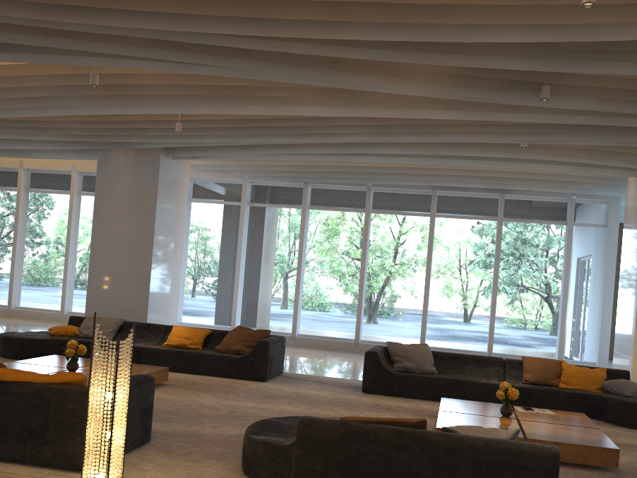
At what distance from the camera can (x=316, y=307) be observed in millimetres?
13559

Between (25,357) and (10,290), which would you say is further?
(10,290)

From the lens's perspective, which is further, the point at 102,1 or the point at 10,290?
the point at 10,290

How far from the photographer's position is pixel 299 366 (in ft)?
34.3

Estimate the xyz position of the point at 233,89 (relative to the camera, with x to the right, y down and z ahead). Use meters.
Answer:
(-1.04, -1.83, 7.90)

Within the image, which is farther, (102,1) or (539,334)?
(539,334)

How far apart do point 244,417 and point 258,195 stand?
26.8ft

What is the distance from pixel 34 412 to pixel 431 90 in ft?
15.2

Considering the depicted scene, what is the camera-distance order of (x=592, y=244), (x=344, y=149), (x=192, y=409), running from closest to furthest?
(x=192, y=409) → (x=344, y=149) → (x=592, y=244)

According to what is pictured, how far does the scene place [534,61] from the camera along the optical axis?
5.57 meters

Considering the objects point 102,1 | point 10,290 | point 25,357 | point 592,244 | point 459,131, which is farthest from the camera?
point 10,290

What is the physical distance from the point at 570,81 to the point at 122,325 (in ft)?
23.8

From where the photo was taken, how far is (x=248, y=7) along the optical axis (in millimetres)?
5259

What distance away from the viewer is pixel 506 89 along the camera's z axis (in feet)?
21.0

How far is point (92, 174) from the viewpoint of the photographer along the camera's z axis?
14.9 meters

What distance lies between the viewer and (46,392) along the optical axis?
4.48m

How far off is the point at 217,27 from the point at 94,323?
9.33 ft

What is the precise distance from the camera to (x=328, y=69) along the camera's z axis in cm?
635

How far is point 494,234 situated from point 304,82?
744cm

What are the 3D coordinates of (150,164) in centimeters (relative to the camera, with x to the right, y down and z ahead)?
(-305, -136, 1174)

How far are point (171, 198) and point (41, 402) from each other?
803 centimetres

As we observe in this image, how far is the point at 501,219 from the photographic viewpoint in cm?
1261

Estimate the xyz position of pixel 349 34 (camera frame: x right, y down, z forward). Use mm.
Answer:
(258, -1690, 5290)
